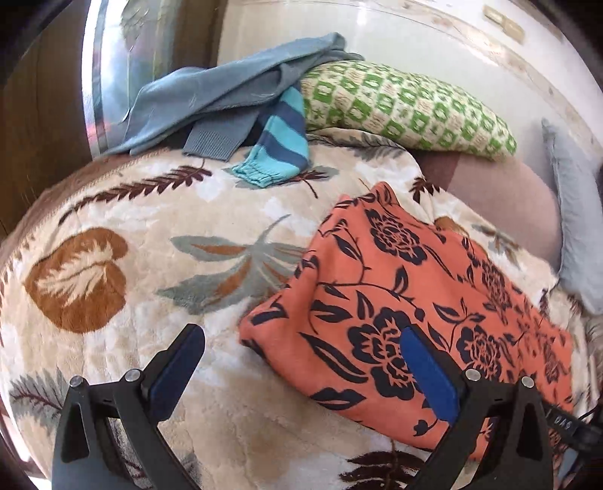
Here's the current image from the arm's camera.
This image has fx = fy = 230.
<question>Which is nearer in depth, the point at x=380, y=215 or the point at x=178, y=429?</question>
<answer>the point at x=178, y=429</answer>
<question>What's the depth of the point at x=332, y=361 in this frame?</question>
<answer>12.9cm</answer>
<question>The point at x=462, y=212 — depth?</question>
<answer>38.6cm</answer>
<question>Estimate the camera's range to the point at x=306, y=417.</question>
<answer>11.9cm</answer>
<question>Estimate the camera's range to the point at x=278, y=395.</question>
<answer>12.4cm</answer>
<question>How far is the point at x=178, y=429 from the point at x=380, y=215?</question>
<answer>27.2cm</answer>
